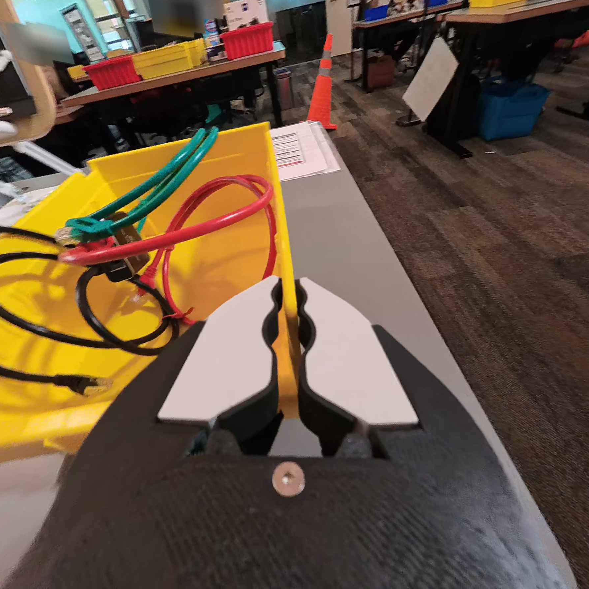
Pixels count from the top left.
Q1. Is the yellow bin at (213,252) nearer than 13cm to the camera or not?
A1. No

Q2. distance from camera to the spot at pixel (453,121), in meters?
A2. 1.920

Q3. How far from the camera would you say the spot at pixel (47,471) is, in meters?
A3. 0.175

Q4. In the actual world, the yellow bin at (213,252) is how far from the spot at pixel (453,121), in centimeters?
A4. 233.5

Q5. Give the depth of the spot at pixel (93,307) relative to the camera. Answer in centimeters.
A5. 24.1

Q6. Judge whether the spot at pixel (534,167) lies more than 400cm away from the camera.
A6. No

